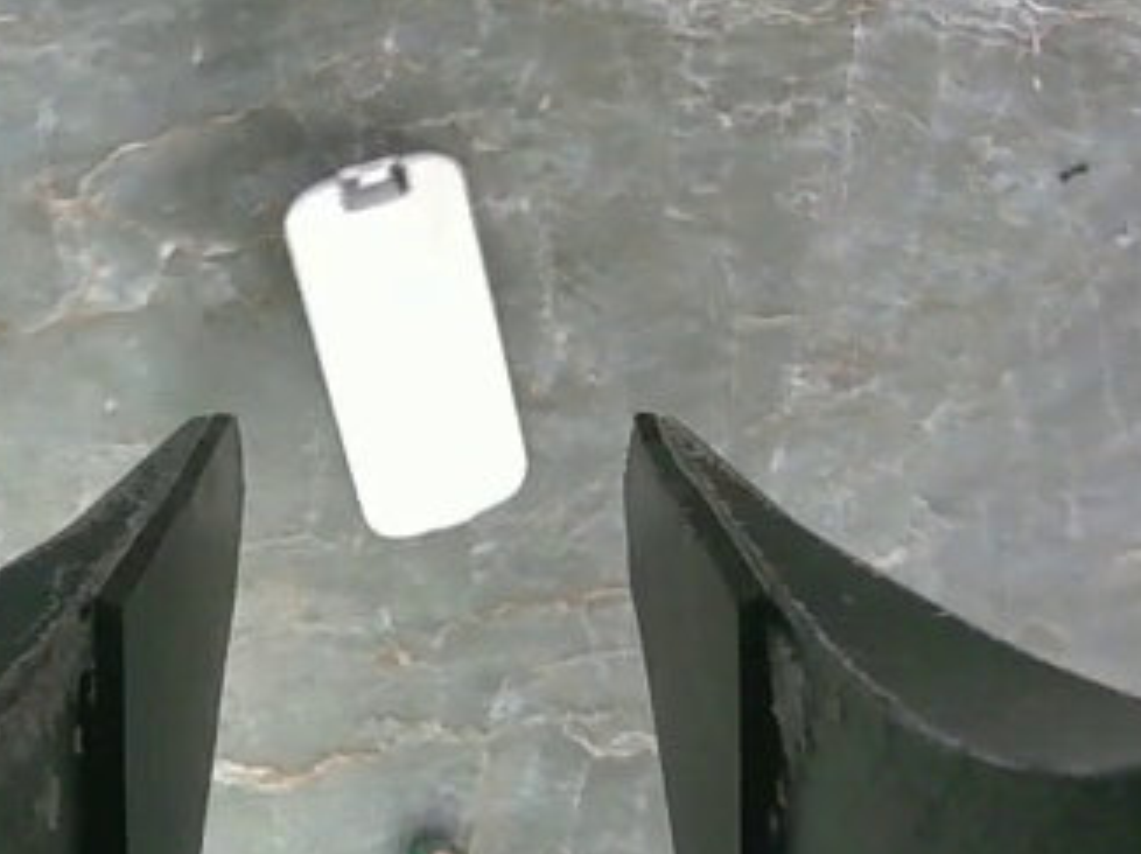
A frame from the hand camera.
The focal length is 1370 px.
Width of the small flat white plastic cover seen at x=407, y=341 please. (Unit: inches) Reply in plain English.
The real-world width of the small flat white plastic cover seen at x=407, y=341 is close to 1.1 inches.
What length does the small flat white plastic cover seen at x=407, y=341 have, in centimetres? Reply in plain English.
The real-world length of the small flat white plastic cover seen at x=407, y=341 comes to approximately 5.9 centimetres.
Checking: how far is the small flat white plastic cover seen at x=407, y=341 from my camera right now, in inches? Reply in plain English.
Seen from the camera, the small flat white plastic cover seen at x=407, y=341 lies at a depth of 8.0 inches.
